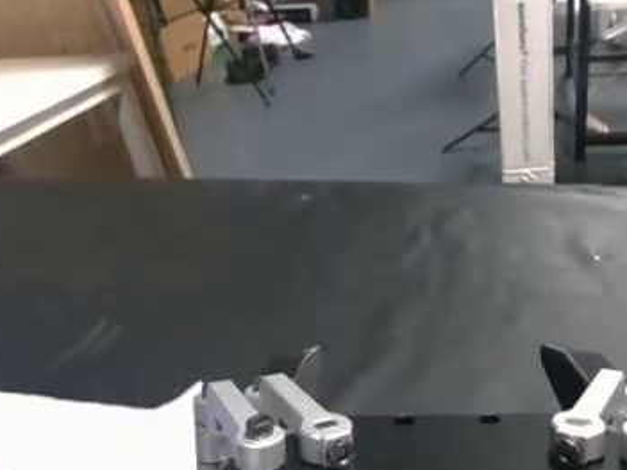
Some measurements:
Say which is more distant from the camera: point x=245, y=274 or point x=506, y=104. Point x=506, y=104.
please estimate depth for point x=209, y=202 62.2 centimeters.
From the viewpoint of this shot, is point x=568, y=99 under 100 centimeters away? Nope.
